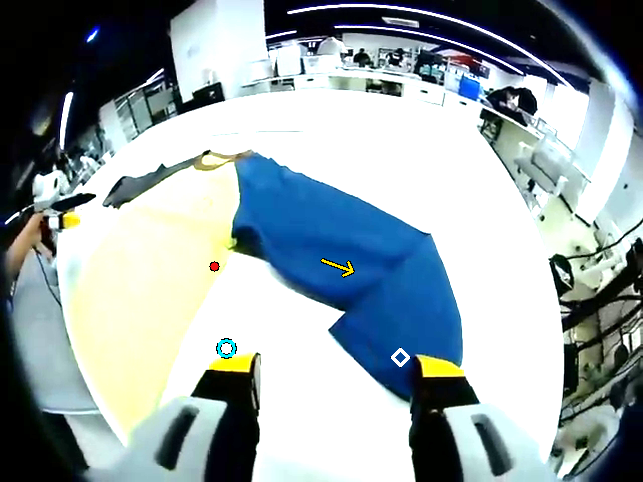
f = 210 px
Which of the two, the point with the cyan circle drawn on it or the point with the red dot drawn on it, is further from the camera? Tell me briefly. The more distant is the point with the red dot drawn on it.
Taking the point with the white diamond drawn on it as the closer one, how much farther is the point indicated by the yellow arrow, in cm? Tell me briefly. It's 4.7cm farther away.
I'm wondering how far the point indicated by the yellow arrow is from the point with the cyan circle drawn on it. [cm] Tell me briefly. About 11.9cm.
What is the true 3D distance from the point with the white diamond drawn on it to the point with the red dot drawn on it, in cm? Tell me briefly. ~17.7cm
